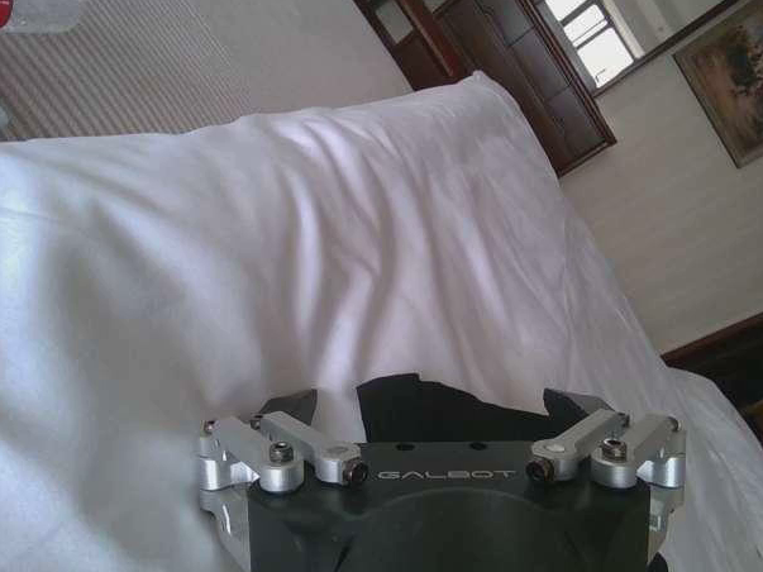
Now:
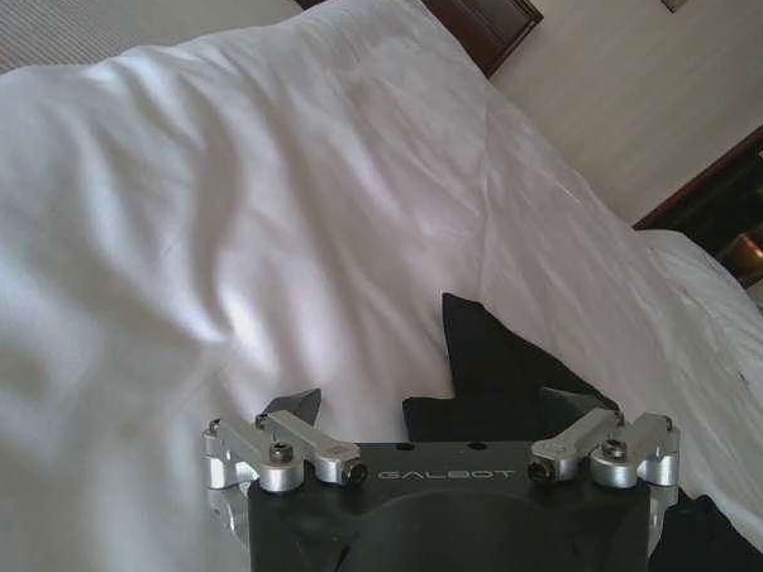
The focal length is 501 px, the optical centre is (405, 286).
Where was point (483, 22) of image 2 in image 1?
[560, 132]
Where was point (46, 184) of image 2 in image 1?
[280, 243]
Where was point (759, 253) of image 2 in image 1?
out of view
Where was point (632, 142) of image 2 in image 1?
[673, 276]
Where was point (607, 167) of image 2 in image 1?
[644, 294]
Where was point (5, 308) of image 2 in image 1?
[248, 356]
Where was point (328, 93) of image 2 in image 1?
[457, 187]
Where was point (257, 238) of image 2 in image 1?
[412, 324]
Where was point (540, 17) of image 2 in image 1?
[614, 141]
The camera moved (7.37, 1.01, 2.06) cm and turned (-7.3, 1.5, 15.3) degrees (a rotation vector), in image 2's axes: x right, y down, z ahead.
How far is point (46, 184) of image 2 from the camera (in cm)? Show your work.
Same point in image 1: (280, 243)
Lens distortion: small
Corrected for the turn = (280, 243) rotated by (7.3, -1.5, -15.3) degrees = (248, 215)
Parallax in x = 248 - 46 = 202 px
Pixels from centre = 248 - 405 = -157 px
Depth = (focal length × move right - pixels from centre × move ahead) / parallax = (501 × 7.37 - (-157) × 2.06) / 202 = (3692.37 - (-323.42)) / 202 = 4015.79 / 202 = 19.9 cm
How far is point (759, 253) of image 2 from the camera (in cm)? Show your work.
Same point in image 1: out of view, so can't triangulate
Depth by eye ≈ 223.8 cm
